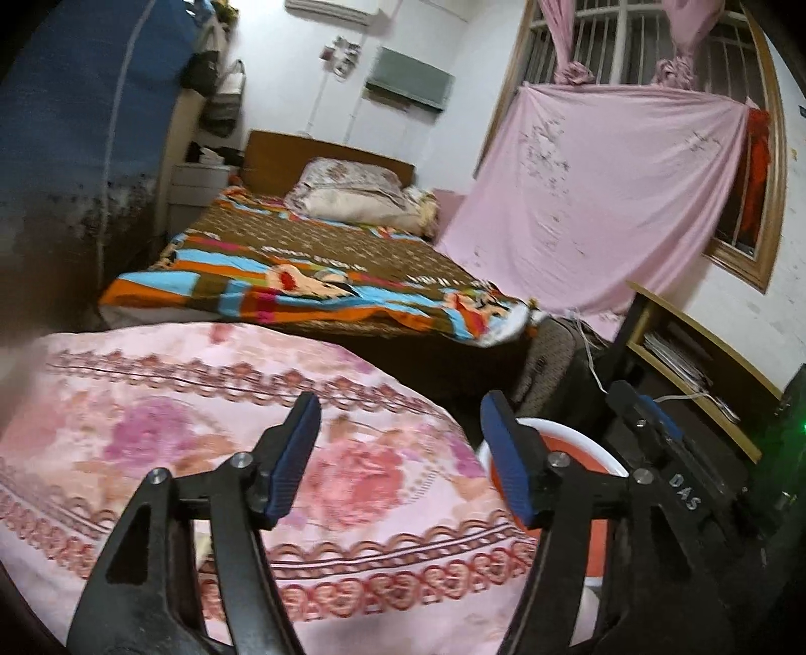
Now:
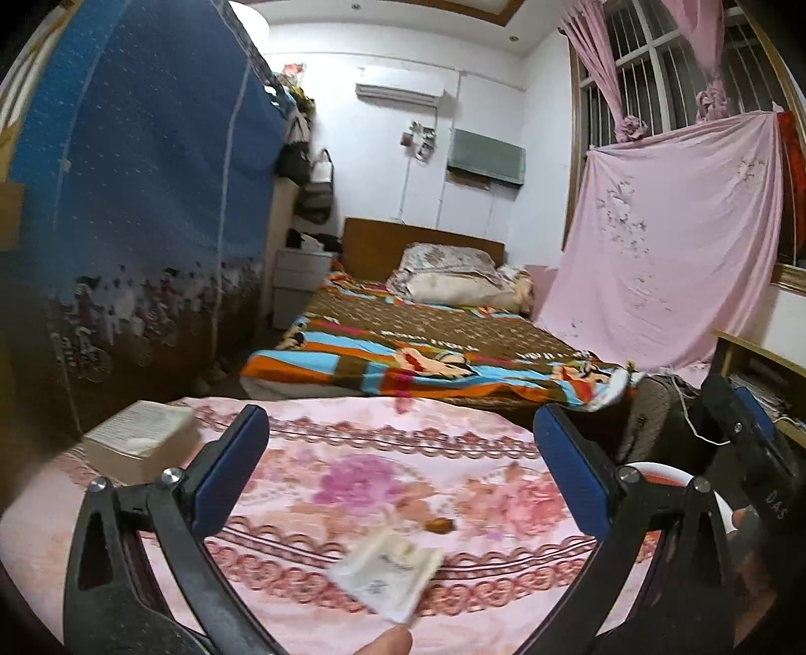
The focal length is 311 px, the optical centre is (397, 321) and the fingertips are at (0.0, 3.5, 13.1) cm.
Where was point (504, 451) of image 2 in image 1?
[333, 399]
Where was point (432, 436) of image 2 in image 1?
[242, 374]
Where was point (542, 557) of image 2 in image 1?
[354, 561]
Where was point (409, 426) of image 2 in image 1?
[219, 360]
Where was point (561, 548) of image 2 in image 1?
[385, 552]
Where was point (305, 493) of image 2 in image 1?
[96, 445]
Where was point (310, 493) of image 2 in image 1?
[101, 445]
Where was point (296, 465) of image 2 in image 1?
[96, 410]
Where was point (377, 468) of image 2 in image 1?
[170, 415]
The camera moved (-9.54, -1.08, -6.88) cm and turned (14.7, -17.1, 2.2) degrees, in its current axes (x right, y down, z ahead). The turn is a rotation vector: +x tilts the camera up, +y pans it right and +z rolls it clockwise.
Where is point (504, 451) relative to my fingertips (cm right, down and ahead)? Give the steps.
In image 1: (333, 399)
Lens distortion: too large to triangulate
Depth by eye ≈ 31.2 cm
Right of the camera ≈ 12.0 cm
Down from the camera ≈ 14.6 cm
Offset = (right, down, depth) − fingertips = (12.0, 14.6, 31.2) − (0.0, 3.5, 13.1) = (12.0, 11.1, 18.1) cm
Between the fingers? no
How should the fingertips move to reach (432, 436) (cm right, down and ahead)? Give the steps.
In image 1: (242, 374)
Lens distortion: too large to triangulate
Depth by eye ≈ 32.3 cm
Right of the camera ≈ 3.8 cm
Down from the camera ≈ 12.6 cm
Offset = (right, down, depth) − fingertips = (3.8, 12.6, 32.3) − (0.0, 3.5, 13.1) = (3.8, 9.1, 19.2) cm
Between the fingers? no
